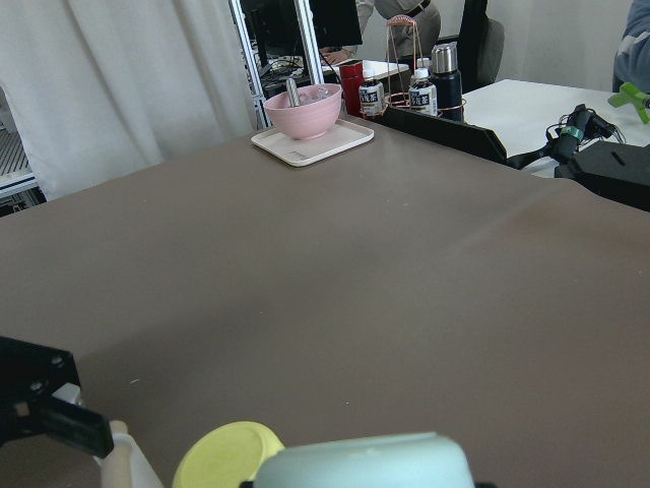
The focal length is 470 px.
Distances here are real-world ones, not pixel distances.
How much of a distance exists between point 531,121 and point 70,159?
5.060ft

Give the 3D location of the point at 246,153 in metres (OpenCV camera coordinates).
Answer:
(-0.202, -0.226, 1.186)

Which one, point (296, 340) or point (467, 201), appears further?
point (467, 201)

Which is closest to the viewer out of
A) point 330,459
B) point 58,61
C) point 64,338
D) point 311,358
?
point 330,459

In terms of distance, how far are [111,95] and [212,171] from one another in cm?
84.3

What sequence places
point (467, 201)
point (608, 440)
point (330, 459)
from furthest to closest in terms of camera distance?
point (467, 201) > point (608, 440) > point (330, 459)

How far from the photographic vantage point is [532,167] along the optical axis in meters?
0.993

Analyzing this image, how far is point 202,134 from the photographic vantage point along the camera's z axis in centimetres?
186.4

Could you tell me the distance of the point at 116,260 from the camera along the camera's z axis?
817 millimetres

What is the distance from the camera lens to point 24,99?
1585mm

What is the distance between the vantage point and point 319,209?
823 mm

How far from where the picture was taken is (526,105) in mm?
1342

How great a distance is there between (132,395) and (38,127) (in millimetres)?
1477

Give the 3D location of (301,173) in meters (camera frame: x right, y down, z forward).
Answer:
(-0.053, -0.146, 0.993)

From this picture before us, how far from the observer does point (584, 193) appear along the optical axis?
26.86 inches

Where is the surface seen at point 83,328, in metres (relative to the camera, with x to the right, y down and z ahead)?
(-0.338, 0.120, 0.654)

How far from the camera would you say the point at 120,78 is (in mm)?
1667

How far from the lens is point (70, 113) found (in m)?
1.655

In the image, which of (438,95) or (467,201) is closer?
(467,201)

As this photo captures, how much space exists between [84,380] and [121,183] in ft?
2.400

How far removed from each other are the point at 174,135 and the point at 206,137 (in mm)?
125

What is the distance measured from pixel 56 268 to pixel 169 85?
1.113m

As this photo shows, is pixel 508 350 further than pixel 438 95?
No
